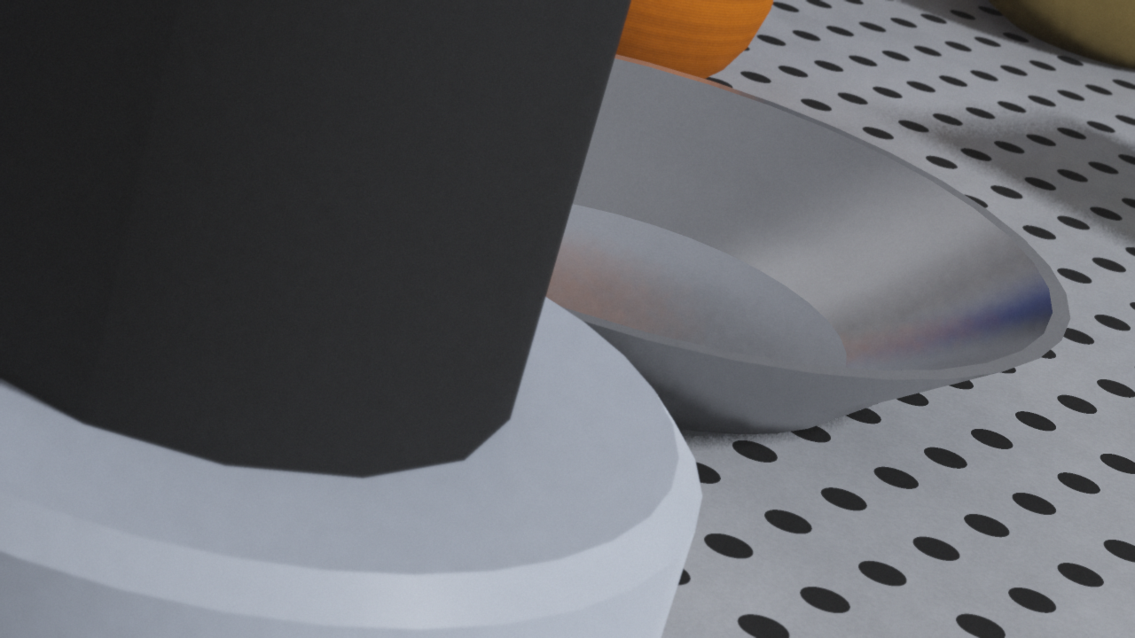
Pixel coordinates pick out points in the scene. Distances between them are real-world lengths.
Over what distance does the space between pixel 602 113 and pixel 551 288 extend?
2.59 inches

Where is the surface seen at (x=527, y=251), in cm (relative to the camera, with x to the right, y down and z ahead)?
(-0.4, -0.7, 30.7)

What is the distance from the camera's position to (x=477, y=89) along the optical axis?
11.36 inches

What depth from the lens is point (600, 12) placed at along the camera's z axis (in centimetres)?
30.0

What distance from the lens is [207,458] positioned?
29.7 centimetres

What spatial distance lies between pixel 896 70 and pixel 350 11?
0.410 metres

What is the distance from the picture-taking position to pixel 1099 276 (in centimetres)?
56.6

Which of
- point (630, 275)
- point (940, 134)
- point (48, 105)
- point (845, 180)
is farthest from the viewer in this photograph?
point (940, 134)

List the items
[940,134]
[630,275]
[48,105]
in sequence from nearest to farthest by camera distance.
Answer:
[48,105] < [630,275] < [940,134]

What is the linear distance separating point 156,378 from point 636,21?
286mm

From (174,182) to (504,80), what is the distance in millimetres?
35

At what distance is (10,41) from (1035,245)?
12.49 inches

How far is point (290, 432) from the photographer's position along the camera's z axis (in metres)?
0.298

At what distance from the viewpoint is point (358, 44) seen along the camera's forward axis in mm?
282

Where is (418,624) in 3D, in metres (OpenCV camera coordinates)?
(-0.015, 0.031, 0.284)

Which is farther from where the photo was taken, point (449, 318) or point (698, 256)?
point (698, 256)

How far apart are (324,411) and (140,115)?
0.123ft

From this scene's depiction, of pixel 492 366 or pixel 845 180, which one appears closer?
pixel 492 366

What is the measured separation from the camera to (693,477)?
0.335m

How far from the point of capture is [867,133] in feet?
2.027

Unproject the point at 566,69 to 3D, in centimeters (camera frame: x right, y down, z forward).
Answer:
(0.0, -2.6, 29.7)

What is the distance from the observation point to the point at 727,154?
519 mm
